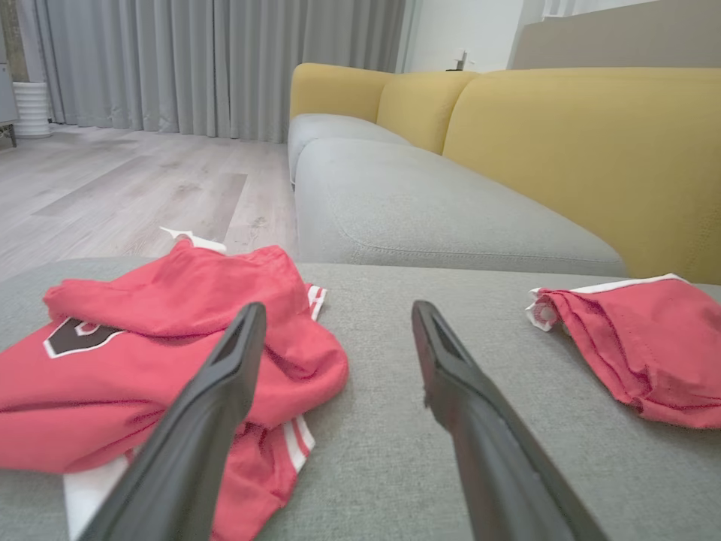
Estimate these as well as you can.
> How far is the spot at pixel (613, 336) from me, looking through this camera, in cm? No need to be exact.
Roughly 26 centimetres from the viewpoint.
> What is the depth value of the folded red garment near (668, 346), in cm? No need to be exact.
Its depth is about 24 centimetres.
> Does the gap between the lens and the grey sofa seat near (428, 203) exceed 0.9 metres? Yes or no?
No.
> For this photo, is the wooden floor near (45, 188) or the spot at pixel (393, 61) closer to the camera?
I'd say the wooden floor near (45, 188).
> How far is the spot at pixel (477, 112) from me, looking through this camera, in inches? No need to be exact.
That's 54 inches.
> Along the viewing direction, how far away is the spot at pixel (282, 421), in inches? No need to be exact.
Roughly 7 inches from the viewpoint.
